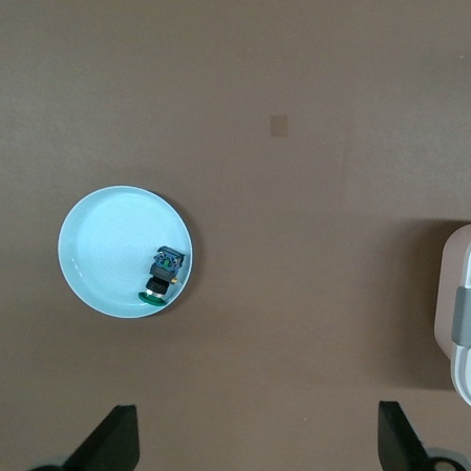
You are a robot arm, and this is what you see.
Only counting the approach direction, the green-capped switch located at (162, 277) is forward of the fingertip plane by 38.7 cm.
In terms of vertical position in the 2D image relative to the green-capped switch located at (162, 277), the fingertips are further down.
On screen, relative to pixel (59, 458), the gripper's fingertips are higher.
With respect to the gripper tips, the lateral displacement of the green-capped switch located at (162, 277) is 15.9 cm to the left.
